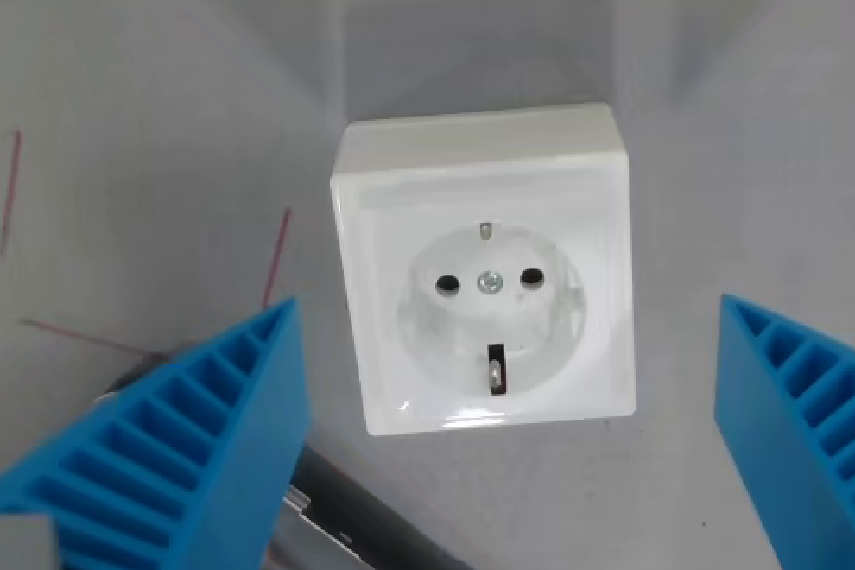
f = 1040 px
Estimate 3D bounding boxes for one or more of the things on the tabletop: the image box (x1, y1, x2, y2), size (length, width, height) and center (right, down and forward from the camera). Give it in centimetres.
1. white power socket: [332, 105, 636, 435]; [6.1, 6.0, 5.1]; [1.5, -0.6, 24.2] cm

